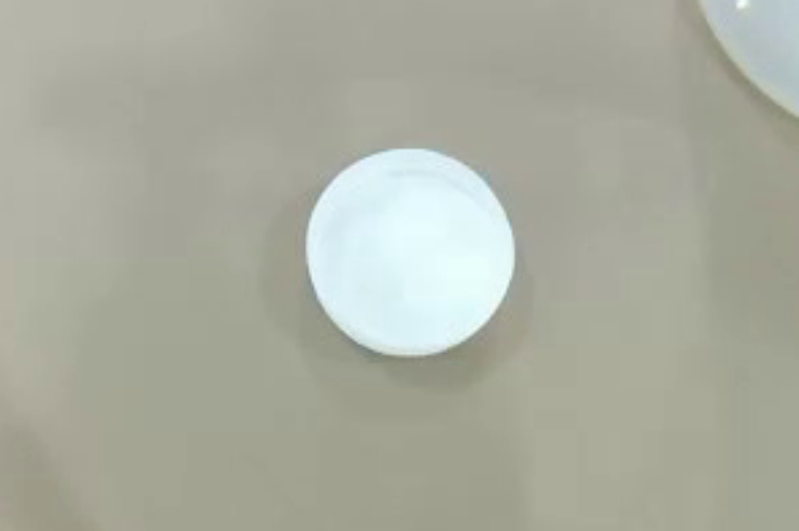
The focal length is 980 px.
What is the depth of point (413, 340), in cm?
24.4
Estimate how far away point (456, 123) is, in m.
0.258
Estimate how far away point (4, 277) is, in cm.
26.5
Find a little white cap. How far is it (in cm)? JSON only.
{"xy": [407, 250], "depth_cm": 24.8}
